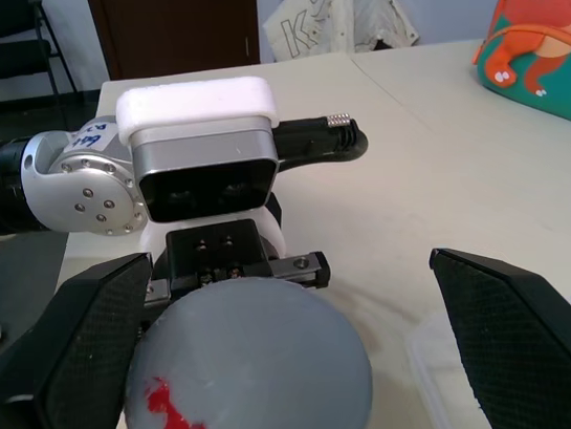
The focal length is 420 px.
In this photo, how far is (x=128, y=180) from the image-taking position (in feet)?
0.693

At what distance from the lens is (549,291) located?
2.86 inches

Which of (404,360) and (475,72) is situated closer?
(404,360)

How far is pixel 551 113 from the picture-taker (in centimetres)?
50.1

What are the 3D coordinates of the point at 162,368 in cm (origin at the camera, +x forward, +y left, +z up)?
(7.7, 2.4, -3.0)

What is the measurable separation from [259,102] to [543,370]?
90mm

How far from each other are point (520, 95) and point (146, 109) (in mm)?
535

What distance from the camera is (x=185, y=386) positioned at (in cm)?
7.5

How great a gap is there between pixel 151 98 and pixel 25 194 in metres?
0.145

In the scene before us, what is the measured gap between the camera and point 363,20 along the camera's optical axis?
47.06 inches

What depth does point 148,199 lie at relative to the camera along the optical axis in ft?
0.393

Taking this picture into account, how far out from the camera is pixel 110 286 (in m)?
0.074

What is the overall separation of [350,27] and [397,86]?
0.739 m

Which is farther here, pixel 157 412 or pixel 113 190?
pixel 113 190

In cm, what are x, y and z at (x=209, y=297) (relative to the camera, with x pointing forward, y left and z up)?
(8.5, 1.6, -1.7)

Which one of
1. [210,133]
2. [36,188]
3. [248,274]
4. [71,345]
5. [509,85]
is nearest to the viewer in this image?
[71,345]

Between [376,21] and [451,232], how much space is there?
0.987 meters

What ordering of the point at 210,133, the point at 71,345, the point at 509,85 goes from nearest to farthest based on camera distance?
the point at 71,345
the point at 210,133
the point at 509,85

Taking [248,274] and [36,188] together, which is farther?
[36,188]

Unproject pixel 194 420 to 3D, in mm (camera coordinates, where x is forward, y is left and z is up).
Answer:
(71, 16, -36)

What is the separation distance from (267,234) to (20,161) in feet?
0.488

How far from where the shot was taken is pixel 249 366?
0.072 m

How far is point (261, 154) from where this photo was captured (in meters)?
0.114
